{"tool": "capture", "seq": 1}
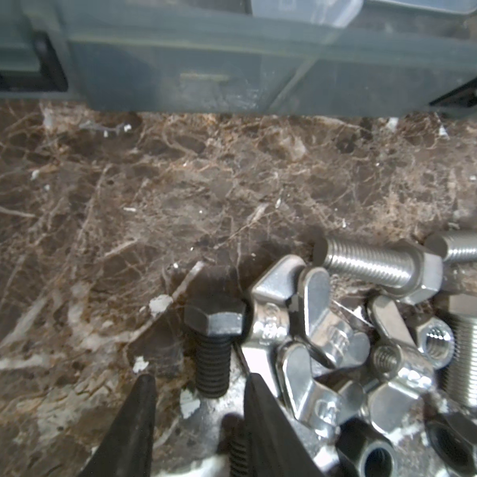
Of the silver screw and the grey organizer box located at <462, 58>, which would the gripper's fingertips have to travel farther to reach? grey organizer box
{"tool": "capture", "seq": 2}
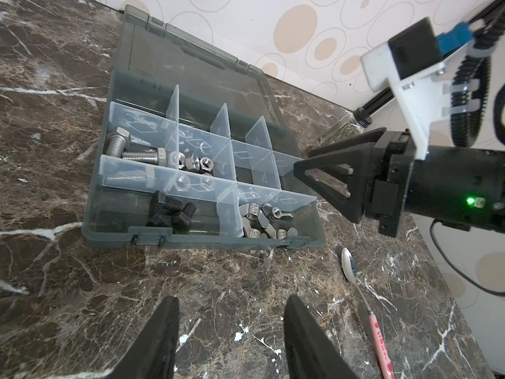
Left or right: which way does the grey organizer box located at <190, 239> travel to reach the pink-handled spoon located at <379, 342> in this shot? right
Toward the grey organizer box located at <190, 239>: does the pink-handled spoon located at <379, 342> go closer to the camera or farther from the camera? closer
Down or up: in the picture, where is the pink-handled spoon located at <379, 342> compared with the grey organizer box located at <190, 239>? down
